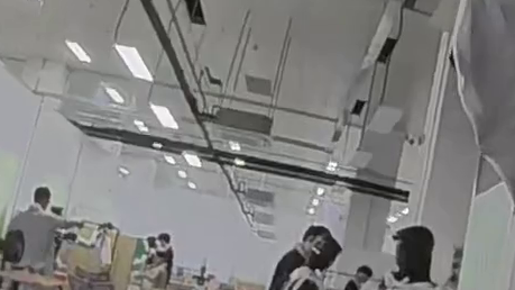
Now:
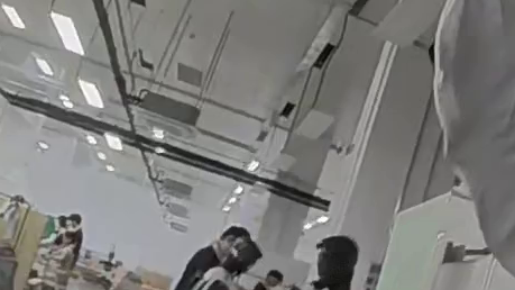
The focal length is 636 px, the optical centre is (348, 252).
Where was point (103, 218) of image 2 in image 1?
[191, 234]
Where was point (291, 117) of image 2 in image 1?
[362, 114]
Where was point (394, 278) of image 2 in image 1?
[476, 260]
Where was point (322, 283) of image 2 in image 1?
[403, 273]
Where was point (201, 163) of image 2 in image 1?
[280, 170]
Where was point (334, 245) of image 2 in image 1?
[411, 235]
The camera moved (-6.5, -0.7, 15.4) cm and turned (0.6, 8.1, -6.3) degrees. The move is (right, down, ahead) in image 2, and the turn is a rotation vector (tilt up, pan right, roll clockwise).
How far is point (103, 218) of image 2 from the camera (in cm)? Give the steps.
Match in image 1: (191, 234)
Lens distortion: too large to triangulate
Estimated depth: about 693.0 cm
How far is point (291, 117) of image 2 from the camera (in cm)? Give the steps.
Match in image 1: (362, 114)
Lens distortion: small
Without the rotation = (362, 114) rotated by (-0.6, -8.1, 6.3) degrees = (287, 118)
Shift in x = 287 - 291 = -4 px, too small to triangulate
Estimated depth: about 762.7 cm
